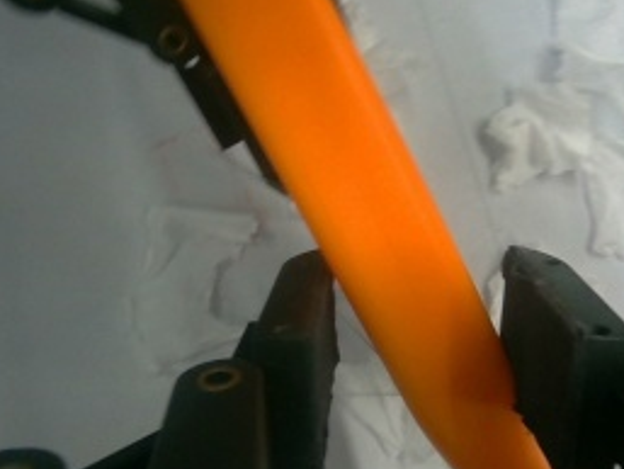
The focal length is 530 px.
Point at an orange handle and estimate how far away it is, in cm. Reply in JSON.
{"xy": [261, 13], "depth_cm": 7.7}
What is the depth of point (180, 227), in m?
0.184
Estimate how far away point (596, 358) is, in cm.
7.2
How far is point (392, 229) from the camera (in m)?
0.085
